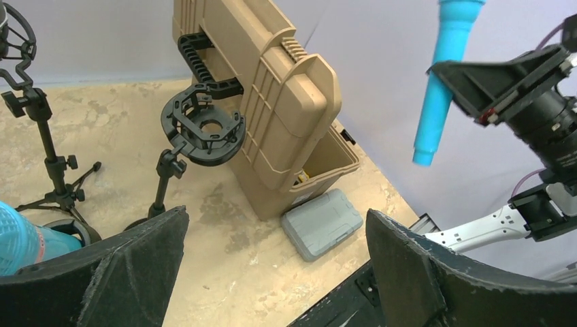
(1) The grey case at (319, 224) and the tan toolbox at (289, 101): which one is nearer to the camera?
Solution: the tan toolbox
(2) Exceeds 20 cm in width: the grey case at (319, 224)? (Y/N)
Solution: N
